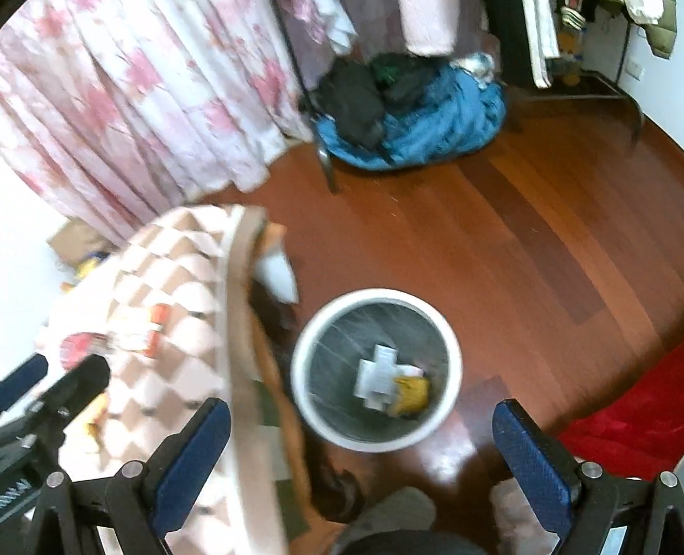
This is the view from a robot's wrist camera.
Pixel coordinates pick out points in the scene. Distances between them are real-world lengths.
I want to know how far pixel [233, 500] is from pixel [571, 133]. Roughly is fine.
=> ~146 cm.
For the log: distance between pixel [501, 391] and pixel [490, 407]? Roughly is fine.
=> ~4 cm.
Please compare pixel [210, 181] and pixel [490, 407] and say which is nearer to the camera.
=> Pixel [490, 407].
